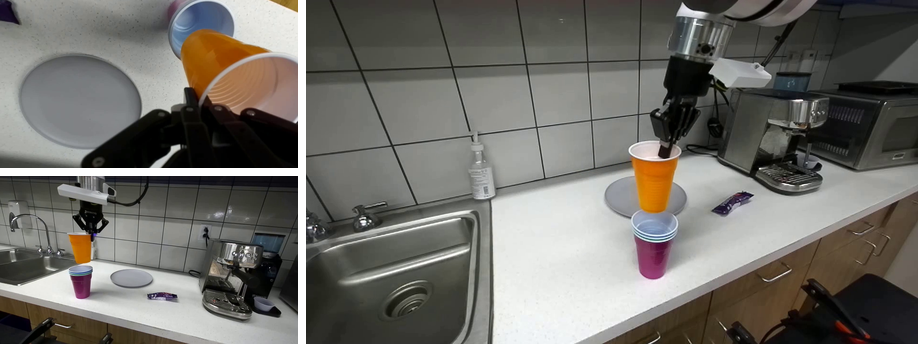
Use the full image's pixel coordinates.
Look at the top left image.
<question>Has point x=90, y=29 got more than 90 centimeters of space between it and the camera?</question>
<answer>no</answer>
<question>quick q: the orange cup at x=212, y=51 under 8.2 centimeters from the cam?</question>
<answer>no</answer>
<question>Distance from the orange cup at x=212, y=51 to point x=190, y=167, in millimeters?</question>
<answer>They're about 114 millimeters apart.</answer>
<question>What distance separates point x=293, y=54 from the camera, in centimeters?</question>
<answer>Point x=293, y=54 sits about 43.7 centimeters away.</answer>
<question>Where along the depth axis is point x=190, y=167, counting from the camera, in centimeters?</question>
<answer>About 7.4 centimeters from the camera.</answer>
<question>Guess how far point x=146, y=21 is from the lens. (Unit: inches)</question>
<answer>Looks like 15.1 inches.</answer>
